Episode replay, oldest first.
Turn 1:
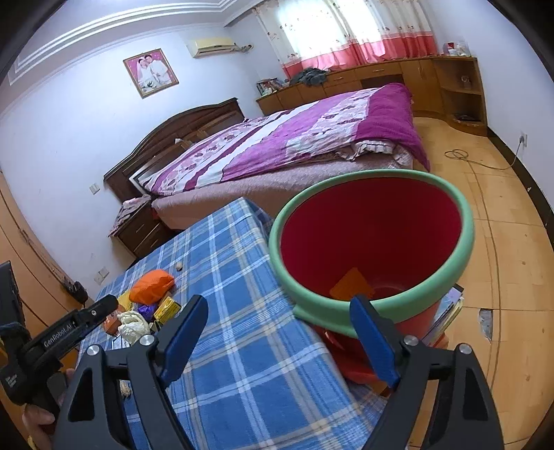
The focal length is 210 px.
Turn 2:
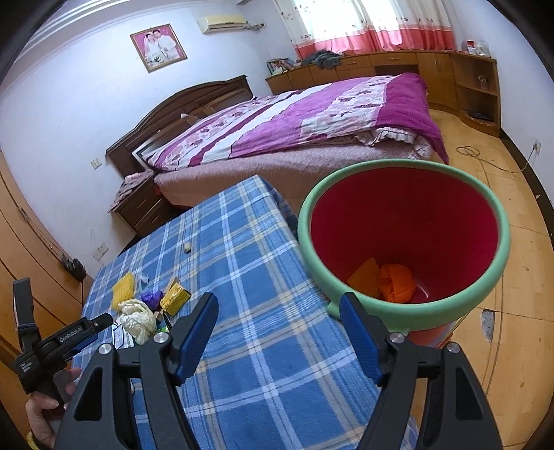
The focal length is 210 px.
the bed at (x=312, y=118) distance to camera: 0.691 metres.
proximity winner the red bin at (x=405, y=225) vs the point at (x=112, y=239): The red bin at (x=405, y=225).
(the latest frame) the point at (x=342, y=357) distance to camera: 0.151 metres.
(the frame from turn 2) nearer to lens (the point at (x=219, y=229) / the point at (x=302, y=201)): The point at (x=219, y=229).
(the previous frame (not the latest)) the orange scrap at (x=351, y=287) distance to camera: 0.400 metres.
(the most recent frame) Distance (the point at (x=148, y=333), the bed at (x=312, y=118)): 0.800 metres.
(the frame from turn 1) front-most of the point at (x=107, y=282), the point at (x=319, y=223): The point at (x=319, y=223).
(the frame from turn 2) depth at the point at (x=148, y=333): 0.223 metres.
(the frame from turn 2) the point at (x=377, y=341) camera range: 0.070 metres.
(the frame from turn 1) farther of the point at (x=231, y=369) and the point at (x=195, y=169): The point at (x=195, y=169).
